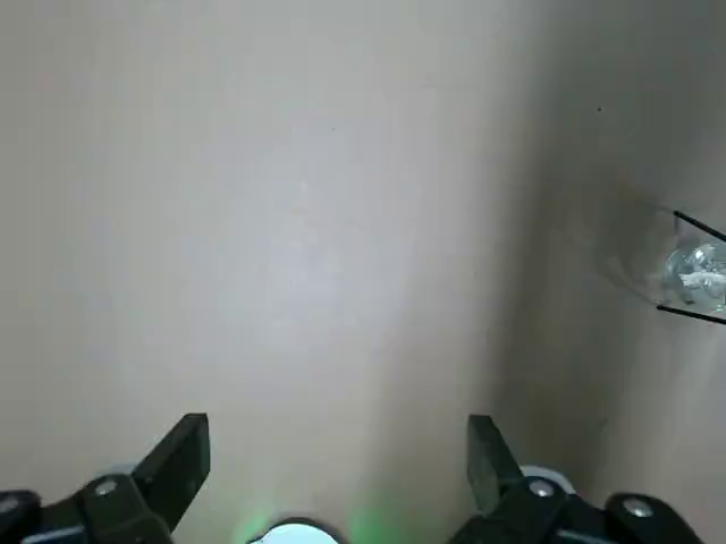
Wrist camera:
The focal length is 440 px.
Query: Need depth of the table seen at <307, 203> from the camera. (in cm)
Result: 55.2 cm
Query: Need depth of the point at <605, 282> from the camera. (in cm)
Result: 53.4 cm
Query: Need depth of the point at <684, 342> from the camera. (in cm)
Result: 54.2 cm
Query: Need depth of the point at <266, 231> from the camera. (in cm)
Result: 56.8 cm
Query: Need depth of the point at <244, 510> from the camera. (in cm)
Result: 69.7 cm
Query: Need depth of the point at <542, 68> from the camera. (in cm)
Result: 48.1 cm
